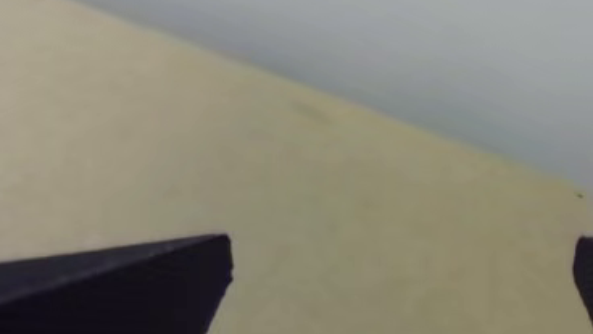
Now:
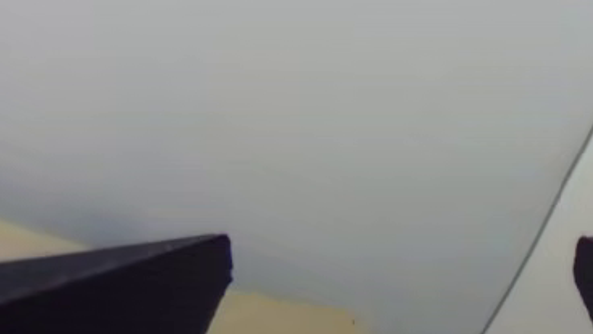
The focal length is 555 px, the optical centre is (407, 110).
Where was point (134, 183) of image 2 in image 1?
[373, 25]
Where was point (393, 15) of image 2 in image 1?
out of view
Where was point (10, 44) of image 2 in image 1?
out of view
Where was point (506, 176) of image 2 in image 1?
out of view
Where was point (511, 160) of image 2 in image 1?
out of view
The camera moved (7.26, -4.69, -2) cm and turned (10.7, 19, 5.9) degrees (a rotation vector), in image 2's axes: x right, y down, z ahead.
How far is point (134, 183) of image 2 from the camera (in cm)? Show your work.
Same point in image 1: (373, 25)
Lens distortion: too large to triangulate
Depth ~ 52.5 cm
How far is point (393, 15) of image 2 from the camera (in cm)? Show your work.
Same point in image 1: out of view, so can't triangulate
Depth ~ 58.9 cm
